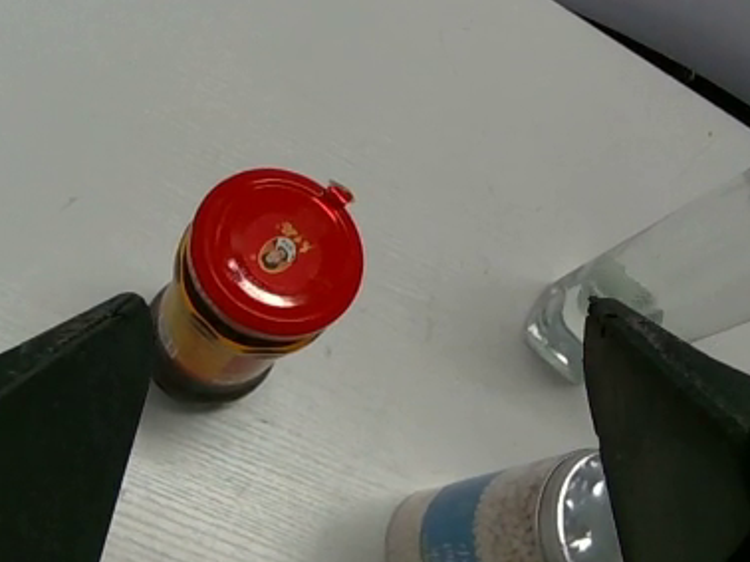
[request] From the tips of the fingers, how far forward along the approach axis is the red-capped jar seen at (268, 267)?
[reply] 83 millimetres
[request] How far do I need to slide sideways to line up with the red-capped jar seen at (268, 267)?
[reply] 39 millimetres to the left
